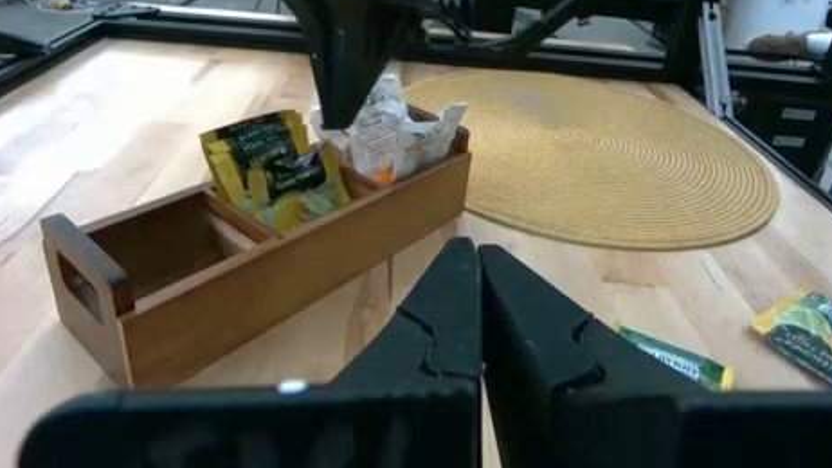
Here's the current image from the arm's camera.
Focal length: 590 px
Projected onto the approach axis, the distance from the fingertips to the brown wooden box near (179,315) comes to 4.3 inches.
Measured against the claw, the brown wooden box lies left.
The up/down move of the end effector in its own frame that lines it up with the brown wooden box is 3.4 inches down.
